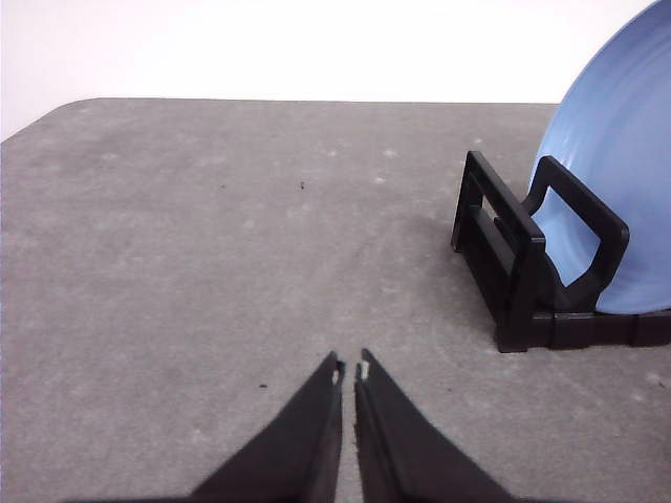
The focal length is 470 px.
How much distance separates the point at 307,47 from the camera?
64.9 centimetres

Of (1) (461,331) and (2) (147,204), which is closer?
(1) (461,331)

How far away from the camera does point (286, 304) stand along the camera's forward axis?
31.3 centimetres

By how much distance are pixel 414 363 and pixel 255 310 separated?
107mm

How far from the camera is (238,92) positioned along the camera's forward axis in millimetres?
682

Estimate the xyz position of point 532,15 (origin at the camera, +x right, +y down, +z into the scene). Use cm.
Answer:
(24.2, -31.1, 63.2)

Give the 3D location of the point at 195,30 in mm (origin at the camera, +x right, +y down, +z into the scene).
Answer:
(-203, -292, 636)

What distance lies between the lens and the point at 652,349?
28.5 centimetres

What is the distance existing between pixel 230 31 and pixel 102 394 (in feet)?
1.752

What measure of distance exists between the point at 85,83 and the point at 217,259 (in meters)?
0.481

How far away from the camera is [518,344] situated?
279mm

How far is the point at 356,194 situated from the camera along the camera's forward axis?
1.466ft

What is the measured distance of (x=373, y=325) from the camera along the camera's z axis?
298 mm

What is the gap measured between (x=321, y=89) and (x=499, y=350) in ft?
1.671

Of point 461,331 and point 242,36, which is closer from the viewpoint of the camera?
point 461,331

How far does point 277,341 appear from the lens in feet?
0.933

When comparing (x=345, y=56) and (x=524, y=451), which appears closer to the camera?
(x=524, y=451)

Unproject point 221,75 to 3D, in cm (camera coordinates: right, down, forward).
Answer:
(-17.8, -24.4, 66.9)

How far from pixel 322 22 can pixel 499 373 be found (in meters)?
0.533

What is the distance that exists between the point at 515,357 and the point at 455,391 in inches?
1.84

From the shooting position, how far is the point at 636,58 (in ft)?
1.063

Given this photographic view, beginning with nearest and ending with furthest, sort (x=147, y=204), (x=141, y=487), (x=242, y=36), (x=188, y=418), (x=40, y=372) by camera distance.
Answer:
(x=141, y=487) < (x=188, y=418) < (x=40, y=372) < (x=147, y=204) < (x=242, y=36)

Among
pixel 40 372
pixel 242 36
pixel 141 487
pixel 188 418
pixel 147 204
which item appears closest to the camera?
pixel 141 487
